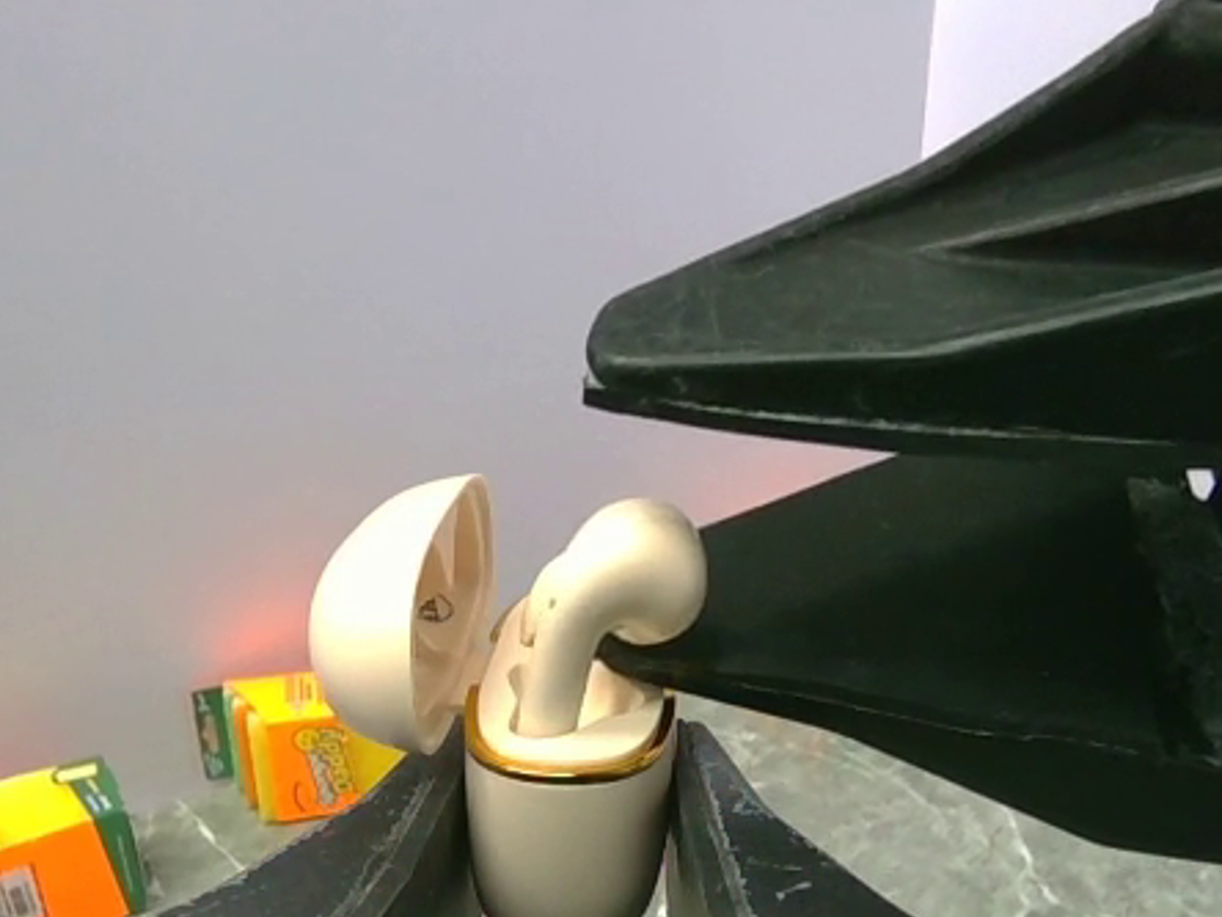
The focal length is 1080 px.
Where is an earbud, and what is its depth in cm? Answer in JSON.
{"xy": [626, 576], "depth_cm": 11.1}
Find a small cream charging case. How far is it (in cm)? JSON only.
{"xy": [565, 810], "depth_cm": 10.8}
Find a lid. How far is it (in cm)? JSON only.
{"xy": [405, 590], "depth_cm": 11.0}
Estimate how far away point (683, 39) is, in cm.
71.4
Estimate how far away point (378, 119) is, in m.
0.632
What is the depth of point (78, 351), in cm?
59.2
